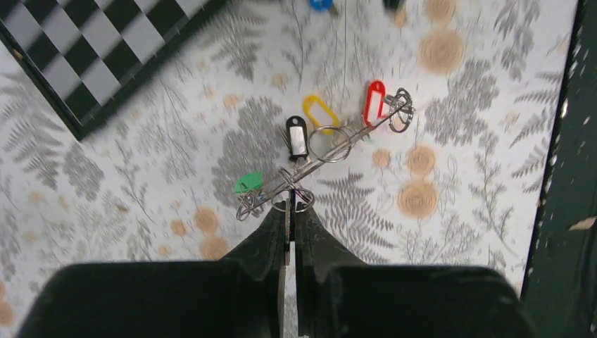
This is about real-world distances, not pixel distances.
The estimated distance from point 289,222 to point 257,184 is 229 millimetres.
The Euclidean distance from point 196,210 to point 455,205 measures 288 millimetres.
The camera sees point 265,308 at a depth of 52 millimetres.
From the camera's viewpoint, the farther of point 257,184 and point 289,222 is point 257,184.
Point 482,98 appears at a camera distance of 290 millimetres.
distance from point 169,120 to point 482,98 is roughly 333 millimetres
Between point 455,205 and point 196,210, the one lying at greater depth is point 196,210.
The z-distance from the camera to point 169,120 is 349 millimetres.
